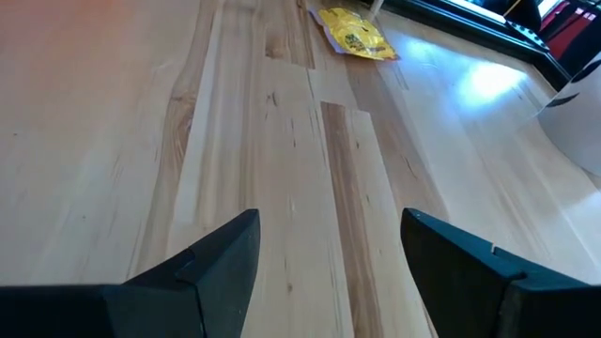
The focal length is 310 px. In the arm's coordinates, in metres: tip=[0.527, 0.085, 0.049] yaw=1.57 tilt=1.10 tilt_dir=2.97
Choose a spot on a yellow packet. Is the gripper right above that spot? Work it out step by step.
Yellow packet: pixel (355, 34)
Spot straight below the gripper: (292, 276)
Gap right in the image ≈ 0.050 m
Gap up in the image ≈ 0.244 m
Image right, in the arm's axes = (cos(yaw), sin(yaw)) = (cos(1.57), sin(1.57)) = (0.001, 1.000)
Image up, in the arm's axes = (-sin(yaw), cos(yaw)) = (-1.000, 0.001)
Move = gap right × image right + gap up × image up = 0.050 × (0.001, 1.000) + 0.244 × (-1.000, 0.001) = (-0.244, 0.050) m
New position = tip + move = (0.527, 0.085) + (-0.244, 0.050) = (0.283, 0.135) m
Distance to move = √((-0.244)² + 0.050²) = 0.249 m
Lined up (within 0.02 m)? 0.249 ≥ 0.02, so no
